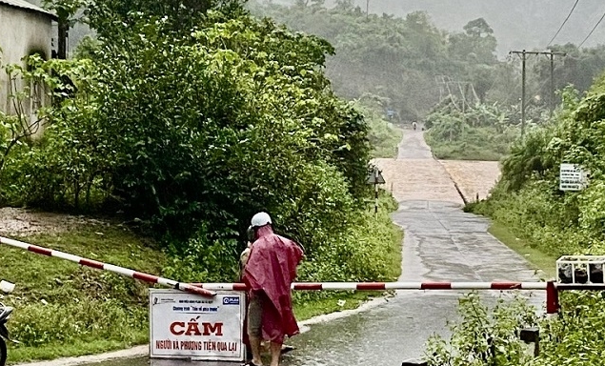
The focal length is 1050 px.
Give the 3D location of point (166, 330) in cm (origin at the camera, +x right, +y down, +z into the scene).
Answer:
(-145, 157, 1125)

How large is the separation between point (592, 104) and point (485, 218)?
14.1 metres

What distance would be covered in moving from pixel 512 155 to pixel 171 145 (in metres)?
36.6

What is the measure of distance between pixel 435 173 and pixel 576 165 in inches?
1707

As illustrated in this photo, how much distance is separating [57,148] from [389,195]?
42.8 metres

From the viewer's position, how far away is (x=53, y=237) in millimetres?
16235

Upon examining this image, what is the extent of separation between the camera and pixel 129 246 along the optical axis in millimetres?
16947

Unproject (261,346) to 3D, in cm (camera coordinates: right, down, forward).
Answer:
(-45, 179, 1155)

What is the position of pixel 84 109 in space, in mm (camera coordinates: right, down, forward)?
(-3780, -1279, 18251)

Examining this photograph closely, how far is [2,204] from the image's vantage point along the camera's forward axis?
61.5 ft

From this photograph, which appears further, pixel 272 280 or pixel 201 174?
pixel 201 174

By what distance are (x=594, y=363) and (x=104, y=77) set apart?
39.4 ft

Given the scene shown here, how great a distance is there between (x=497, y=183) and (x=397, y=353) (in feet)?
146

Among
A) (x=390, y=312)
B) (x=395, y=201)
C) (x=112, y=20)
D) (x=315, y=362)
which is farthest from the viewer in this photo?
(x=395, y=201)

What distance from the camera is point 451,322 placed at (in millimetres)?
15795

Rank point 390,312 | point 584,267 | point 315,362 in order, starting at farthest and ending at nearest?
1. point 390,312
2. point 315,362
3. point 584,267

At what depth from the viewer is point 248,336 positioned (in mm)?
10912

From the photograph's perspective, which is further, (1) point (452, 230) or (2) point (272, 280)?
(1) point (452, 230)

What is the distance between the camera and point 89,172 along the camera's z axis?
1838 cm

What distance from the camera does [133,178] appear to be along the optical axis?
58.5 ft

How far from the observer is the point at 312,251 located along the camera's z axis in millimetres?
20442

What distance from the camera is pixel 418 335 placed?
14628mm

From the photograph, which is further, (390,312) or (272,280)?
(390,312)
